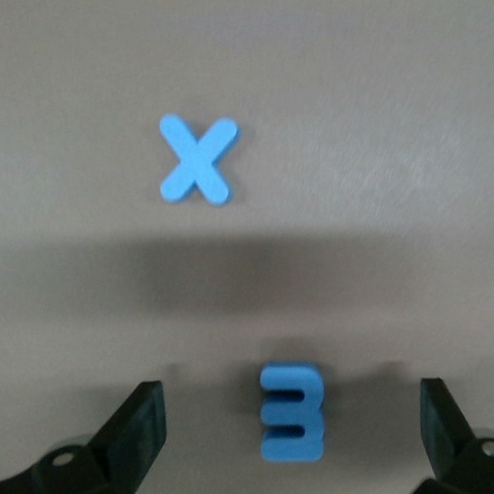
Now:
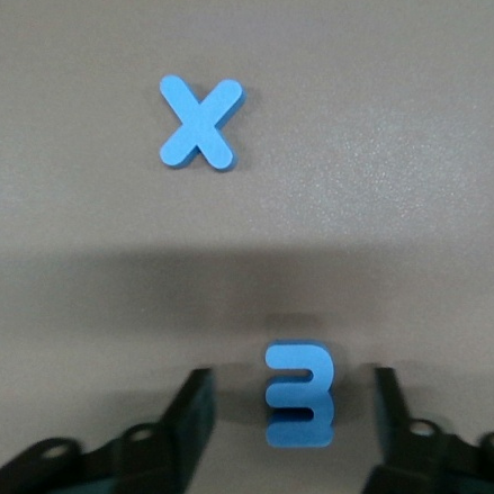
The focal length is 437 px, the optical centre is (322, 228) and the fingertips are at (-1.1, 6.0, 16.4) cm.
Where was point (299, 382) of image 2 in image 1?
[293, 400]
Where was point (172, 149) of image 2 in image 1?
[172, 184]
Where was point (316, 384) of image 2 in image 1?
[308, 403]
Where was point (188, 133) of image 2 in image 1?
[187, 169]
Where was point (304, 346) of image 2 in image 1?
[297, 366]
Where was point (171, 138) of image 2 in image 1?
[170, 175]
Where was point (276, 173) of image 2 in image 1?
[270, 205]
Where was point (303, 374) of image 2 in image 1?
[296, 393]
